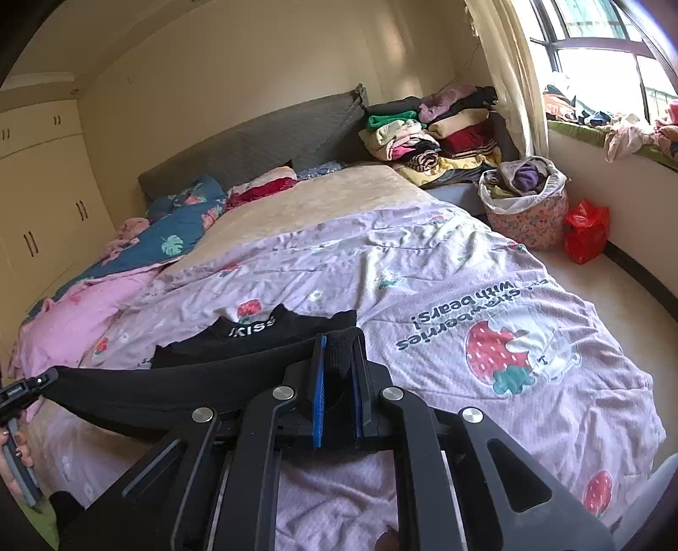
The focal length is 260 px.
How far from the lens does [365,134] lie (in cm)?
169.3

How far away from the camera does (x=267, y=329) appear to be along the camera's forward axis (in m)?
0.422

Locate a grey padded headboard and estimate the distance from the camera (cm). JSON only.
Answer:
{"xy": [263, 136], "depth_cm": 177.8}

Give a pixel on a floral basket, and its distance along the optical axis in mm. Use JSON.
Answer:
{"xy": [530, 212], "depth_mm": 1012}

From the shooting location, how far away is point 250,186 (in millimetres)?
1698

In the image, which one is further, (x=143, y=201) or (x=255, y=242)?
(x=143, y=201)

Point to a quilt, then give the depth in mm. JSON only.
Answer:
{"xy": [424, 271], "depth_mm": 454}

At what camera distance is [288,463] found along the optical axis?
219mm

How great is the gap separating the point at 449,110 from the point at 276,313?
168.9 cm

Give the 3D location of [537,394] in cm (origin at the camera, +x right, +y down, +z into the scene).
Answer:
(22.4, 13.0, 20.5)

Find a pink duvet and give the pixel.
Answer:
[85,305]

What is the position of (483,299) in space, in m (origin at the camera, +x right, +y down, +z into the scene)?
(0.222, 0.032, 0.350)

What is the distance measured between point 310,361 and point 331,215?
85.5 cm

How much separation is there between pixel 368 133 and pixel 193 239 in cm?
135.9

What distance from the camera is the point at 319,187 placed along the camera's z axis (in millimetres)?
1380

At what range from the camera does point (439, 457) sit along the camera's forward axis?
50mm

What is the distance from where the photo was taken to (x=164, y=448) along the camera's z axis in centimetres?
4.9

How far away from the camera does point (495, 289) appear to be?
1.170 feet

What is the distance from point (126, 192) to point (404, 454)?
304.7 cm

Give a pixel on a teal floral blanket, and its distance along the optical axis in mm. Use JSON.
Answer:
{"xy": [178, 229], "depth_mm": 1061}

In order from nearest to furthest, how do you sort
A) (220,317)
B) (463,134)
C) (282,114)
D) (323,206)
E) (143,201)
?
(220,317)
(323,206)
(463,134)
(282,114)
(143,201)

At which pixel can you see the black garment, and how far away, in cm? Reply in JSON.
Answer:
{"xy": [263, 339], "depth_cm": 40.1}

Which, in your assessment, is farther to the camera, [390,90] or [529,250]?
[390,90]
